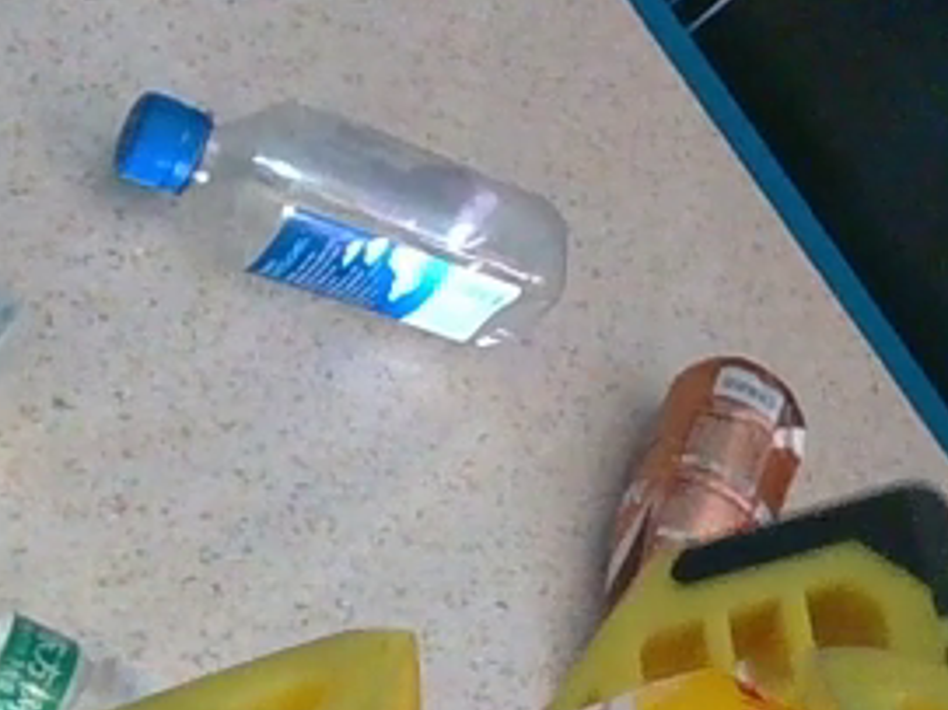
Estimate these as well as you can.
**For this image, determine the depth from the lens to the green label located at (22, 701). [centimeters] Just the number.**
32.9

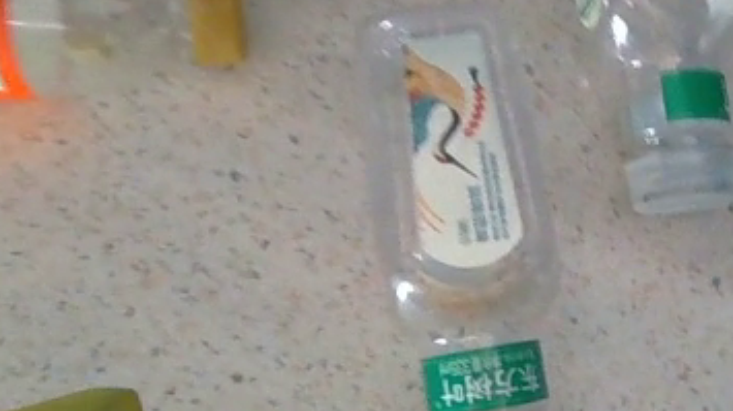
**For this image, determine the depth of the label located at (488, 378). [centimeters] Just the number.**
24.6

